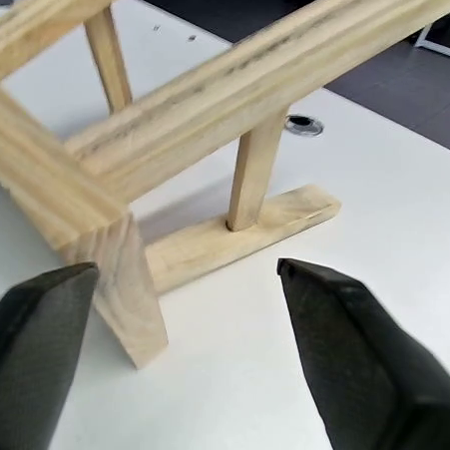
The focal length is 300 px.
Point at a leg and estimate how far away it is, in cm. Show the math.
Position in the image: (116, 70)
Edges: (95, 63), (122, 56)
Size in the image = √((122 - 95)² + (63 - 56)²) = 28 px
Actual size ≈ 2.5 cm
Depth = focal length · actual size / size in the image = 300 · 2.5 / 28 = 26.8 cm
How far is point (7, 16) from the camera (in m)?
0.227
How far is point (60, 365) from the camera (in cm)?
7.5
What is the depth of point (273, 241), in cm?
25.4
